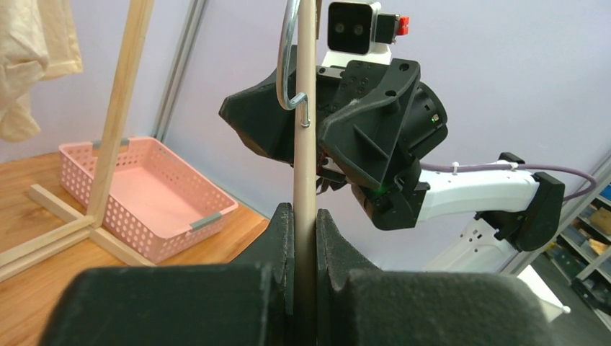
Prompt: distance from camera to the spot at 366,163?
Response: The z-distance from the camera to the spot at 366,163 is 21.0 centimeters.

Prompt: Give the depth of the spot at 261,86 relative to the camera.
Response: In camera coordinates, the spot at 261,86 has a depth of 21.5 centimeters.

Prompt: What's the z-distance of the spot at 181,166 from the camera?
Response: The depth at the spot at 181,166 is 72.5 centimeters.

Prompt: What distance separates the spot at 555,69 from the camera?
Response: The distance from the camera to the spot at 555,69 is 63.7 centimeters.

